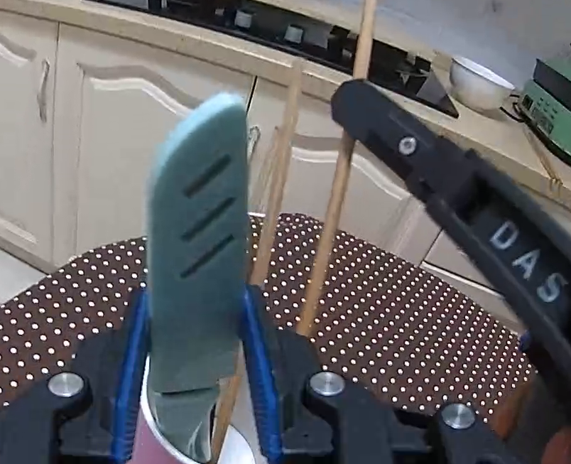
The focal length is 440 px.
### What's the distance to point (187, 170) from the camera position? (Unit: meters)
About 0.08 m from the camera.

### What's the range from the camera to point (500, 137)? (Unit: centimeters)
74 cm or so.

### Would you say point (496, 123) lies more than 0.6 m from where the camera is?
yes

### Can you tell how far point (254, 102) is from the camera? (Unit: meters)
Its depth is about 0.71 m.

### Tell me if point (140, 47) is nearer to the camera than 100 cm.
yes

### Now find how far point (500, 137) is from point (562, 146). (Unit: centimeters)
Best guess: 19 cm.

